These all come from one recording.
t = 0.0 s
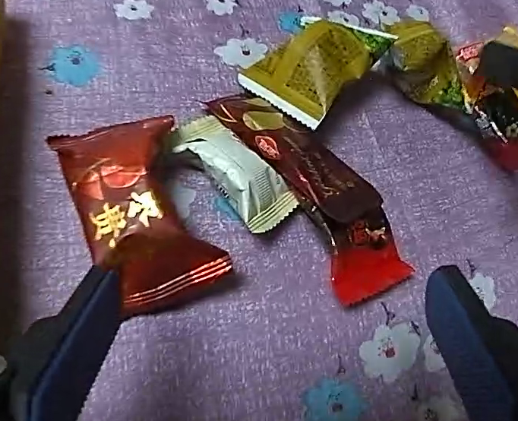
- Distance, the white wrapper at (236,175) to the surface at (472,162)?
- I'd say 135 mm.
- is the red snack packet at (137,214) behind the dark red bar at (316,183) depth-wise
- No
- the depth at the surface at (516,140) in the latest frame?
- Roughly 206 mm from the viewpoint.
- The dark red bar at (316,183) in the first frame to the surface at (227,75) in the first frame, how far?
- Best guess: 80 mm.
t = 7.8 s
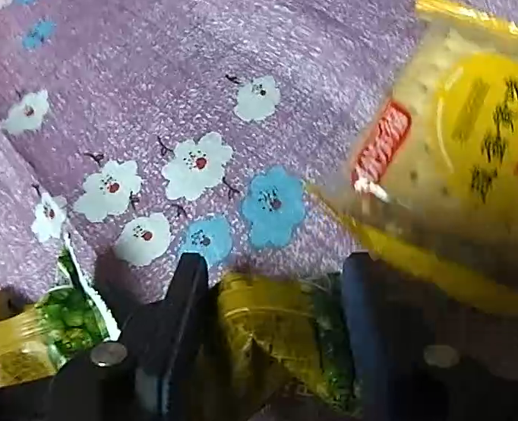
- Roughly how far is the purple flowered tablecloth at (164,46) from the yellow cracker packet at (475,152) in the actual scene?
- 134 mm
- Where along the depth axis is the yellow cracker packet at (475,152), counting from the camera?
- That's 121 mm.
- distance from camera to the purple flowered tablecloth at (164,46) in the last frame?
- Its depth is about 189 mm.
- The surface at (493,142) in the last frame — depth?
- Somewhere near 121 mm.
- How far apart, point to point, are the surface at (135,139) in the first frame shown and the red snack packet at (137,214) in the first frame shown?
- Estimated: 30 mm.
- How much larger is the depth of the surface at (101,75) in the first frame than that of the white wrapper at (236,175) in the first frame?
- About 34 mm further away.
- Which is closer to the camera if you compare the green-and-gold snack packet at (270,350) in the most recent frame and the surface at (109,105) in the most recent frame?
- The green-and-gold snack packet at (270,350) in the most recent frame is nearer the lens.
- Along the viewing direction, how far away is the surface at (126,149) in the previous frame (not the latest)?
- The surface at (126,149) in the previous frame (not the latest) sits about 156 mm away.
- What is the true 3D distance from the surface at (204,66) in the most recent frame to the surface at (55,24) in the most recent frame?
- Straight line: 103 mm.
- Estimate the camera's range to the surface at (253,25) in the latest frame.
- It's about 180 mm away.
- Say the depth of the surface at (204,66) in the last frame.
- That's 181 mm.
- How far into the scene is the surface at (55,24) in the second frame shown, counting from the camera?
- It's 218 mm away.
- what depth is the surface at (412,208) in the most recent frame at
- I'd say 121 mm.
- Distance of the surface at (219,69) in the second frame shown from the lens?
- It's 179 mm away.
